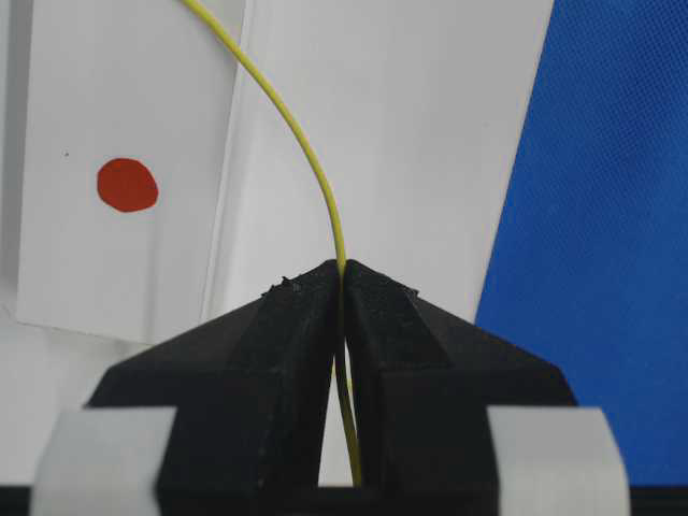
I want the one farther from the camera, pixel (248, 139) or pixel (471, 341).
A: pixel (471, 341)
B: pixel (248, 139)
B
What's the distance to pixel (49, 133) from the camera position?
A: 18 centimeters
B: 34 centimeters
A
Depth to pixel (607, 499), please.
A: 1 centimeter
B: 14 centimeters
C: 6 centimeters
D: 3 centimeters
C
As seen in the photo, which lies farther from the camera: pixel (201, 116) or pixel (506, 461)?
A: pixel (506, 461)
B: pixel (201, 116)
B
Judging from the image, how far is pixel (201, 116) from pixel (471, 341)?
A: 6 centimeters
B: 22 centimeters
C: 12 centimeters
C
